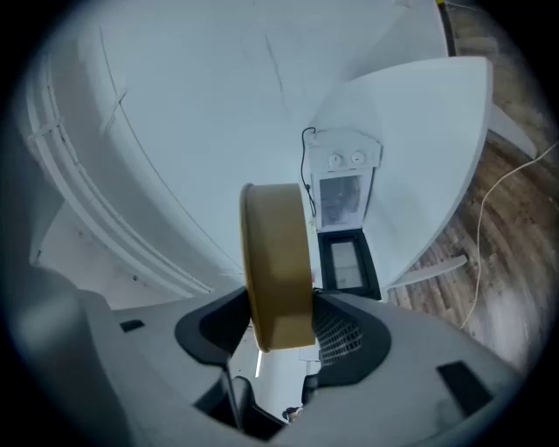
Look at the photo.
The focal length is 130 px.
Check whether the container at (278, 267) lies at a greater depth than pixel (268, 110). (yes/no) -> no
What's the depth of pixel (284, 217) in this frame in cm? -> 10.4 centimeters
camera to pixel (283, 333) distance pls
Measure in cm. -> 9.4 centimeters
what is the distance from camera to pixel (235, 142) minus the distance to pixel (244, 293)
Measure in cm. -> 66.8 centimeters
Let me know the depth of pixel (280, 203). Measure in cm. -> 10.6 centimeters
